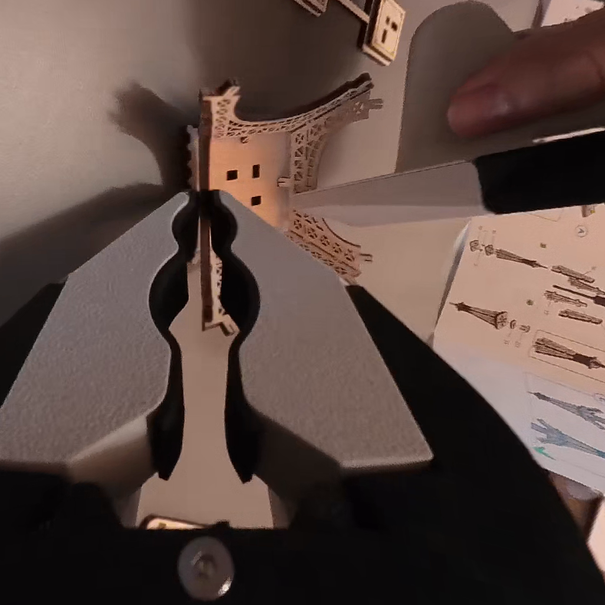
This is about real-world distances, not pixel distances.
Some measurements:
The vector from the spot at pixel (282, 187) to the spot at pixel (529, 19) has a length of 0.302 m.
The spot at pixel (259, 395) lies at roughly 0.075 m from the camera.
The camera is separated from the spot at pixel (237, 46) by 0.148 m.
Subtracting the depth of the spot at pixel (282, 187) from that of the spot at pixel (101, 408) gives -0.096 m.
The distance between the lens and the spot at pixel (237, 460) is 0.083 m.
